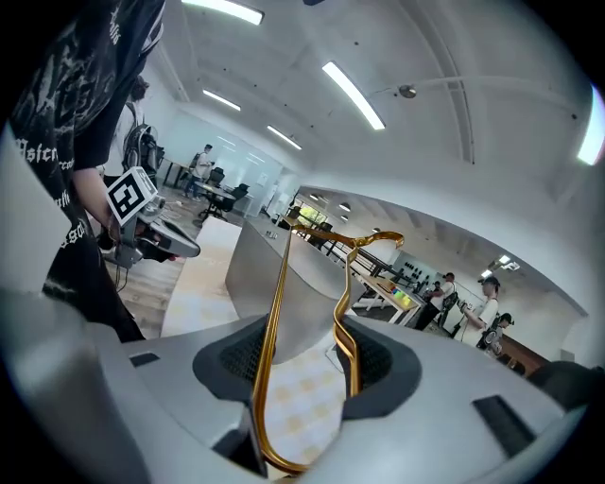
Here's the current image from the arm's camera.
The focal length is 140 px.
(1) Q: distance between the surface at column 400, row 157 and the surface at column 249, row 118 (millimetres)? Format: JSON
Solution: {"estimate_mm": 5556}
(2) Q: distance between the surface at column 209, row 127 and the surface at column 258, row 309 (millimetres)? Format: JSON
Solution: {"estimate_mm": 6475}
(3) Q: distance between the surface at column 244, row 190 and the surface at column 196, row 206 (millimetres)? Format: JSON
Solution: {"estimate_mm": 1426}
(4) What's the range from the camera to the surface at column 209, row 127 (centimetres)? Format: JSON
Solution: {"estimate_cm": 373.4}
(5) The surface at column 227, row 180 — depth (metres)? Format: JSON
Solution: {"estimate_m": 4.782}
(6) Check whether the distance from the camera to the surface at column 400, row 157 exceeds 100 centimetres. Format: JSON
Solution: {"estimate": true}
